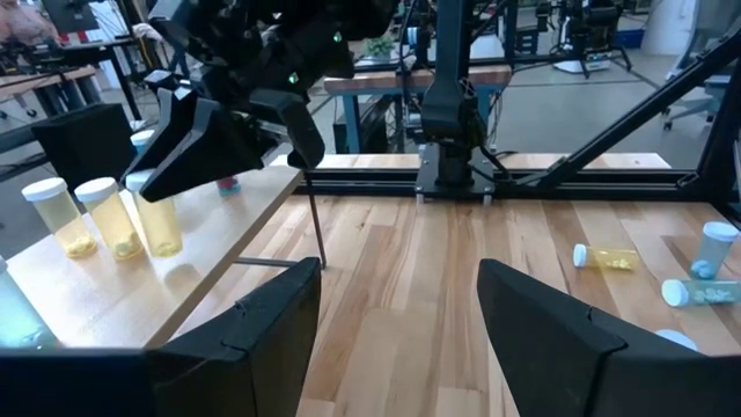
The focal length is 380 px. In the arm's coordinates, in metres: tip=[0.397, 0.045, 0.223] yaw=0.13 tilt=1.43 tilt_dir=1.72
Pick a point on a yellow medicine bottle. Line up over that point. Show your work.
Yellow medicine bottle: at (158, 218)
Where the gripper would land: below the picture
Offset right in the picture: about -0.172 m
Offset up in the picture: about 0.149 m
Picture right, in the arm's axes = (cos(yaw), sin(yaw)) = (cos(0.13), sin(0.13)) = (0.992, 0.130)
Picture up, in the arm's axes = (-sin(yaw), cos(yaw)) = (-0.130, 0.992)
Move = offset right * picture right + offset up * picture up = -0.172 * (0.992, 0.130) + 0.149 * (-0.130, 0.992) = (-0.190, 0.125) m
Goal = tip + move = (0.397, 0.045) + (-0.190, 0.125) = (0.207, 0.170) m
Length of the move = sqrt((-0.190)^2 + 0.125^2) = 0.227 m
Lined up before the move (within 0.02 m)? 0.227 >= 0.02, so no
